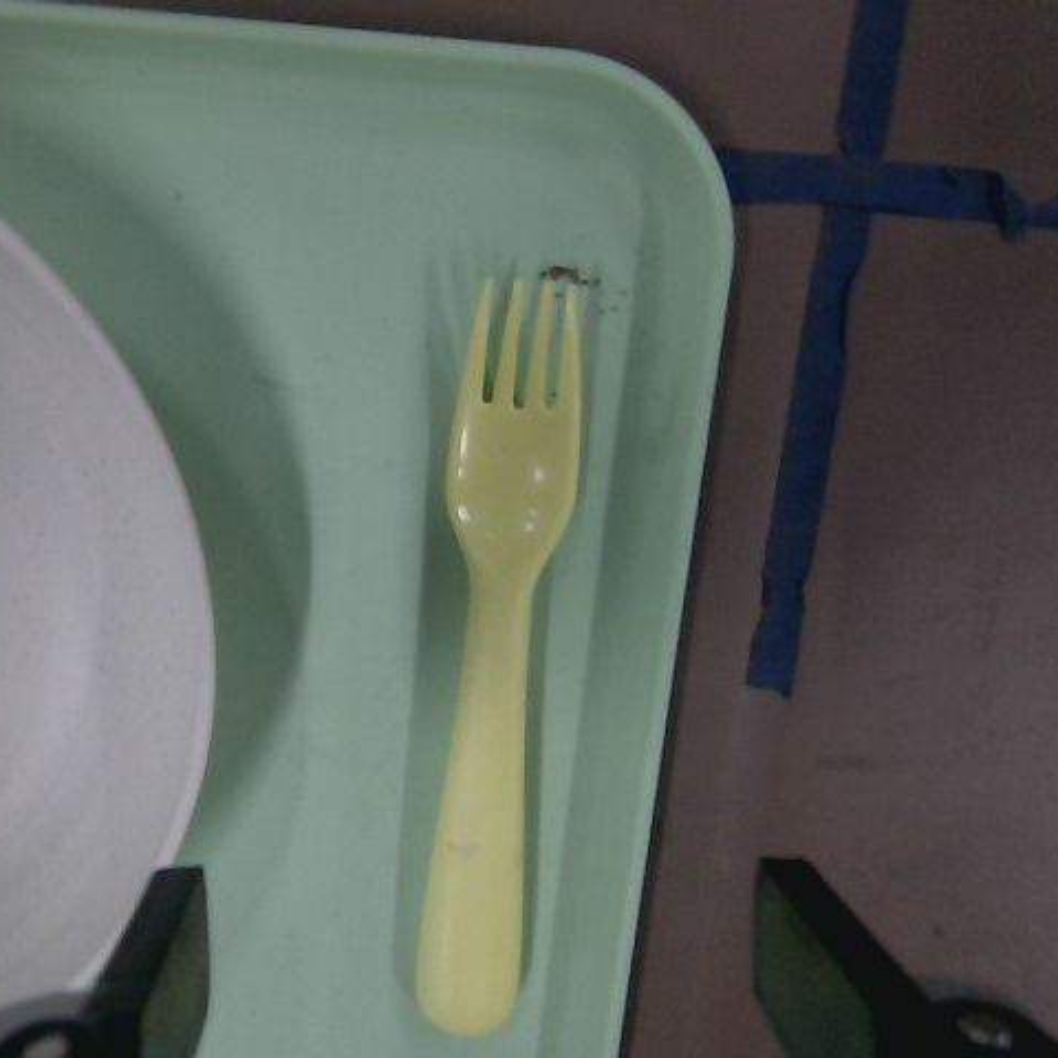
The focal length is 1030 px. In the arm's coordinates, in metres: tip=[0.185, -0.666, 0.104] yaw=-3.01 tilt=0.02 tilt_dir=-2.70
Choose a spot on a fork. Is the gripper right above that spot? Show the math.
Fork: pixel (512, 463)
Going straight down, the gripper lands at: (439, 711)
Gap right in the image ≈ 0.018 m
Gap up in the image ≈ 0.064 m
Image right, in the arm's axes = (cos(yaw), sin(yaw)) = (cos(-3.01), sin(-3.01)) = (-0.991, -0.131)
Image up, in the arm's axes = (-sin(yaw), cos(yaw)) = (0.131, -0.991)
Move = gap right * image right + gap up * image up = 0.018 * (-0.991, -0.131) + 0.064 * (0.131, -0.991) = (-0.009, -0.066) m
Target = tip + move = (0.185, -0.666) + (-0.009, -0.066) = (0.176, -0.732) m
Length of the move = sqrt((-0.009)^2 + (-0.066)^2) = 0.067 m
Lined up (within 0.02 m)? 0.067 >= 0.02, so no
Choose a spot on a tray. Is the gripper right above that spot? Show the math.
Tray: pixel (276, 208)
Going straight down, the gripper lands at: (439, 711)
Gap right in the image ≈ -0.036 m
Gap up in the image ≈ 0.125 m
Image right, in the arm's axes = (cos(yaw), sin(yaw)) = (cos(-3.01), sin(-3.01)) = (-0.991, -0.131)
Image up, in the arm's axes = (-sin(yaw), cos(yaw)) = (0.131, -0.991)
Move = gap right * image right + gap up * image up = -0.036 * (-0.991, -0.131) + 0.125 * (0.131, -0.991) = (0.052, -0.119) m
Target = tip + move = (0.185, -0.666) + (0.052, -0.119) = (0.237, -0.785) m
Length of the move = sqrt(0.052^2 + (-0.119)^2) = 0.130 m
Lined up (within 0.02 m)? 0.130 >= 0.02, so no
